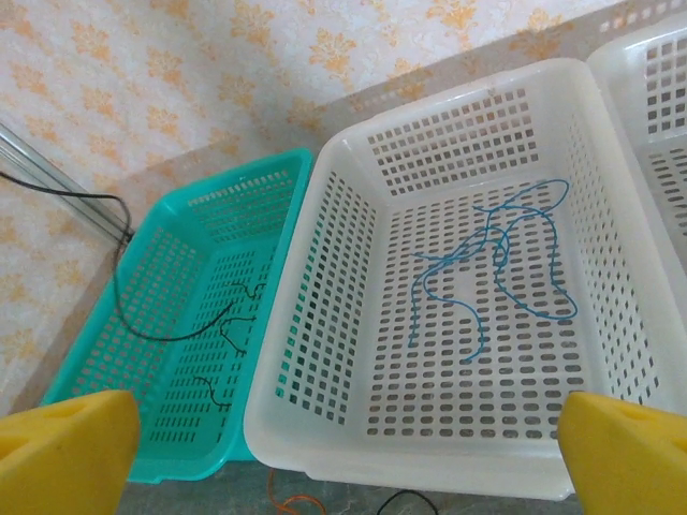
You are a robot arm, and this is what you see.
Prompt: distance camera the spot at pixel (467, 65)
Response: 0.462 metres

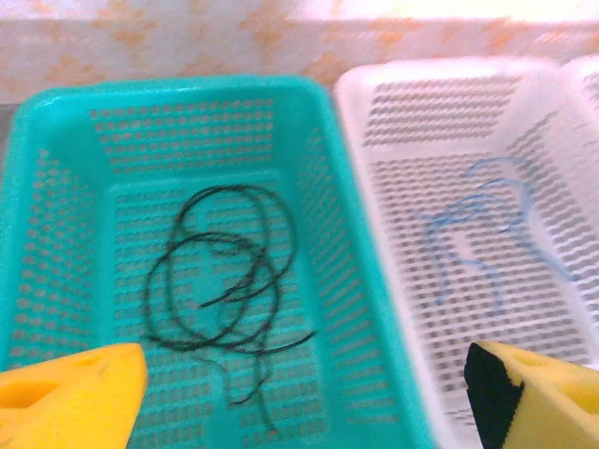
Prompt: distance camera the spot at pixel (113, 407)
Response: 0.083 metres

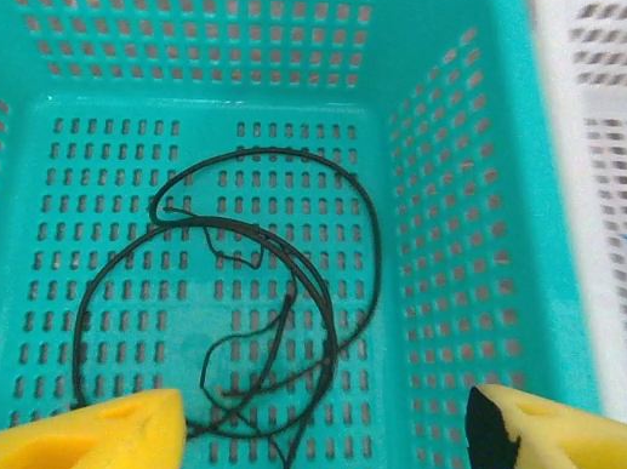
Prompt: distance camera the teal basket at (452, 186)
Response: 0.201 metres

